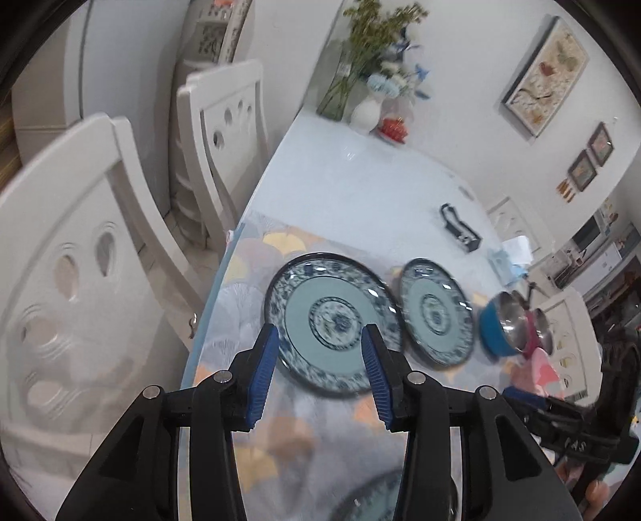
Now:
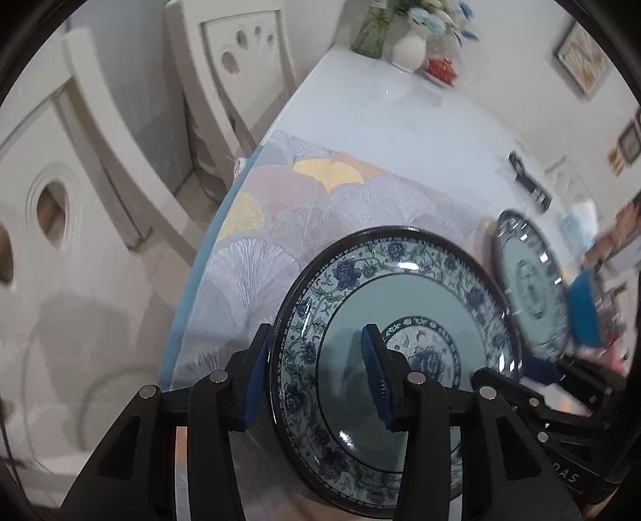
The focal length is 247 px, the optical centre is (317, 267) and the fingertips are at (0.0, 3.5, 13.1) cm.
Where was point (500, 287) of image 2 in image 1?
[404, 315]
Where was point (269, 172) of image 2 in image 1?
[248, 243]
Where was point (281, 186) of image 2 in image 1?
[255, 253]
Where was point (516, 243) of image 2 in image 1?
[424, 282]
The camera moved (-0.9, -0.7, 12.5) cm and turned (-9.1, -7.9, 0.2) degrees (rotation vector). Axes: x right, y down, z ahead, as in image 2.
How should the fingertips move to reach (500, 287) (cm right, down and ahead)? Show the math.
Same point in image 1: (404, 315)
Lens distortion: too large to triangulate
Estimated depth ≈ 16.4 cm
Right of the camera ≈ 15.3 cm
Down from the camera ≈ 1.7 cm
Offset = (right, down, depth) − fingertips = (15.3, 1.7, 16.4) − (0.0, 3.5, 13.1) = (15.3, -1.8, 3.3) cm
Between the fingers? no
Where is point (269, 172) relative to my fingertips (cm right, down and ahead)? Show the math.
Same point in image 1: (248, 243)
Lens distortion: too large to triangulate
Estimated depth ≈ 17.1 cm
Right of the camera ≈ -3.6 cm
Down from the camera ≈ -7.0 cm
Offset = (right, down, depth) − fingertips = (-3.6, -7.0, 17.1) − (0.0, 3.5, 13.1) = (-3.6, -10.5, 4.0) cm
Between the fingers? no
